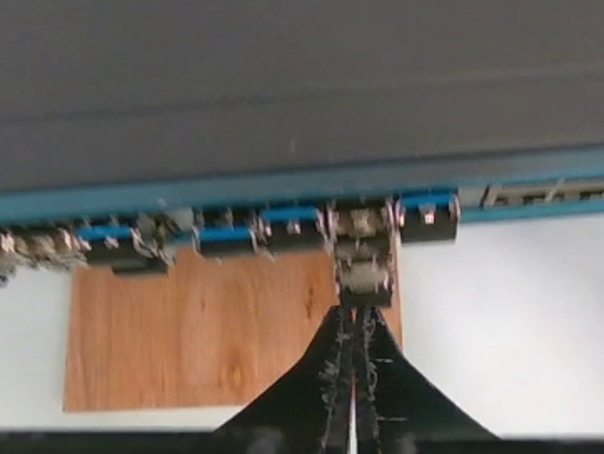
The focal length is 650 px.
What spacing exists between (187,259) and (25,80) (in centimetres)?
30.1

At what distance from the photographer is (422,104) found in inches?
5.13

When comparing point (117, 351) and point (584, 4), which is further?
point (117, 351)

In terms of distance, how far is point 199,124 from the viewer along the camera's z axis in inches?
5.36

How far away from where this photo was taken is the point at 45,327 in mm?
449

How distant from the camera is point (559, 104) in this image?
12.6 centimetres

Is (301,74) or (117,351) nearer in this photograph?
(301,74)

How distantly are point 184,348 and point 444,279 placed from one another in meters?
0.17

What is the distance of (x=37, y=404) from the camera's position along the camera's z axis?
0.44m

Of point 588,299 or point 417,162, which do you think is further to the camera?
point 588,299

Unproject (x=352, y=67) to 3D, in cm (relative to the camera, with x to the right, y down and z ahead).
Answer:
(1.1, -3.3, 13.4)

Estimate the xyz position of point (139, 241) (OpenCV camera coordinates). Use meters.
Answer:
(-0.034, 0.003, 0.142)

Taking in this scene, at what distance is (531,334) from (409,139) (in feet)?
1.05

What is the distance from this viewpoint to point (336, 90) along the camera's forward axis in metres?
0.13

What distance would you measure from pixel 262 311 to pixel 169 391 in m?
0.08

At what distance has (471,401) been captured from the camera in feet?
1.33

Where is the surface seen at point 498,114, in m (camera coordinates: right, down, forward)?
(0.039, -0.022, 0.127)

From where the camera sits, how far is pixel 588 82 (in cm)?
12.6

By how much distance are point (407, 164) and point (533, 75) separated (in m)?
0.03

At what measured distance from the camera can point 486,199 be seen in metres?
0.15
